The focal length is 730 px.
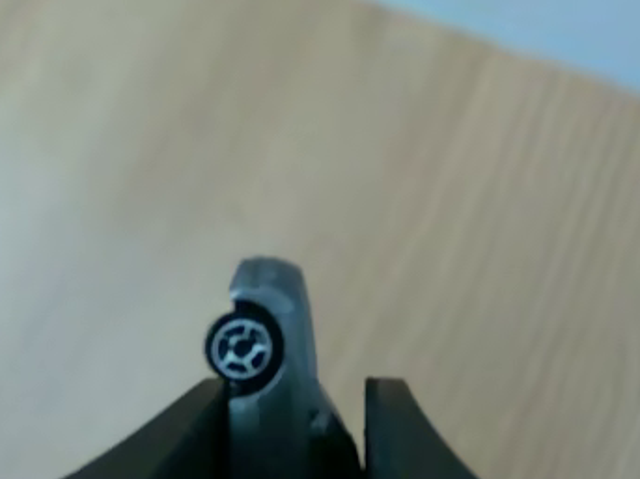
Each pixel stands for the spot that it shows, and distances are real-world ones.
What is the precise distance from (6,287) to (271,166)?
0.103m

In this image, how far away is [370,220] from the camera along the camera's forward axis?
0.828 feet

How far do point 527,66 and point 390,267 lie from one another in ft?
0.308

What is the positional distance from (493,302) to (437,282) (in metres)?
0.020

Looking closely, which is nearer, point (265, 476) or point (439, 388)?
point (265, 476)

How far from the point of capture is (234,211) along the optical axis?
262 millimetres

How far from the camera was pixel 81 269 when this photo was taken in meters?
0.264

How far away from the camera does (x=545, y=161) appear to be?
0.819 feet

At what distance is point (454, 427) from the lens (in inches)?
8.80

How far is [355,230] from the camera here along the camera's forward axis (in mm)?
252

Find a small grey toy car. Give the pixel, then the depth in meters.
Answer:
(267, 401), 0.101 meters

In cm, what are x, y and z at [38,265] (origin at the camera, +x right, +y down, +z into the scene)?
(-10.0, 0.9, 26.7)

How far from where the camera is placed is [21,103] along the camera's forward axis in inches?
11.57

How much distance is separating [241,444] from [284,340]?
0.015m

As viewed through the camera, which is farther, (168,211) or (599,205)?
(168,211)

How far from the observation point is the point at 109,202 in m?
0.272

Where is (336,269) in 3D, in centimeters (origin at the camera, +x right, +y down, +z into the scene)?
(0.6, 1.0, 24.8)
